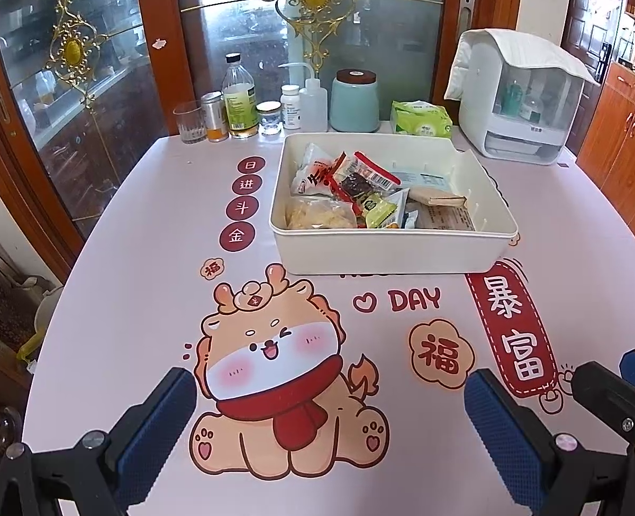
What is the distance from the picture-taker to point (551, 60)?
0.429m

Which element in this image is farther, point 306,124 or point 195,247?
point 306,124

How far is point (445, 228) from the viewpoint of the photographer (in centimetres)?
39.5

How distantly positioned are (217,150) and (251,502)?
646 millimetres

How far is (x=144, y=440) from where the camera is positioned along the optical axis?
0.069 meters

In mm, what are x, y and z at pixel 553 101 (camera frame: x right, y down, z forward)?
(502, -350, 506)

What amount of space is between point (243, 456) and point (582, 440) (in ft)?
1.282

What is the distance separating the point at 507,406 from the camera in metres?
0.075

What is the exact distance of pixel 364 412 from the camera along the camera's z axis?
0.984 feet

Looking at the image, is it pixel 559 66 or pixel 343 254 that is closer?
pixel 343 254

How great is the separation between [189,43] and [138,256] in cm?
51.0

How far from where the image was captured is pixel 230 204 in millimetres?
527

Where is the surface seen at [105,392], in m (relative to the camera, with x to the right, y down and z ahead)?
(-0.260, 0.157, 0.309)

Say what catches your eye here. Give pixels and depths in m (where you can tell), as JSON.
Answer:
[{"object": "red packet", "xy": [363, 181], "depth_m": 0.458}, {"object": "green tissue pack", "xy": [422, 118], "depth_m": 0.627}, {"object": "glass", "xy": [191, 123]}, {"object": "white covered appliance", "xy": [519, 96], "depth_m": 0.516}, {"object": "brown packet", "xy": [435, 197], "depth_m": 0.420}, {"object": "white tray", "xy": [392, 252], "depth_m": 0.377}]

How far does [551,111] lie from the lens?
1.709ft

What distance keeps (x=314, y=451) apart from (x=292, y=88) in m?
0.671

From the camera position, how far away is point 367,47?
63.3cm

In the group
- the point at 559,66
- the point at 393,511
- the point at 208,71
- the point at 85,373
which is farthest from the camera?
the point at 208,71
